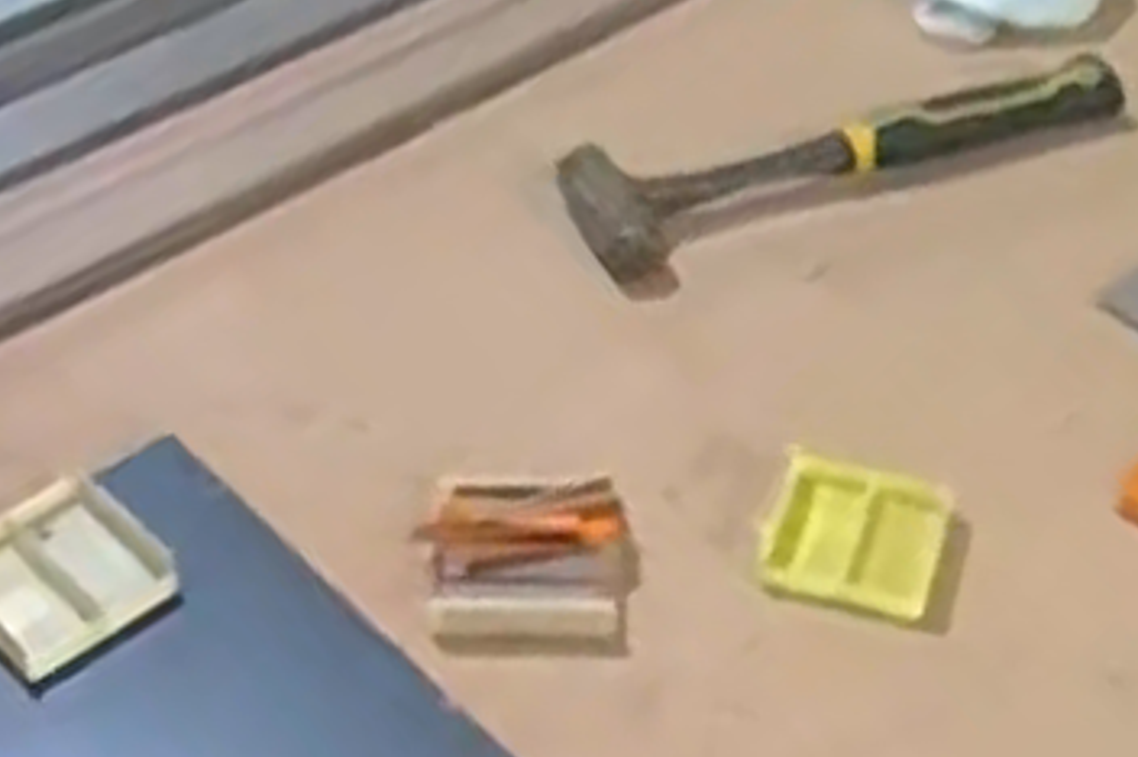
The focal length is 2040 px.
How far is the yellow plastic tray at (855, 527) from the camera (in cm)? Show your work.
Endpoints: (760, 523), (943, 568)
True span ~ 7.0 cm
Span in the image = sqrt((943 - 760)**2 + (568 - 523)**2) = 188 px
Distance = focal length * true span / span in the image = 2040 * 7.0 / 188 = 76.0 cm
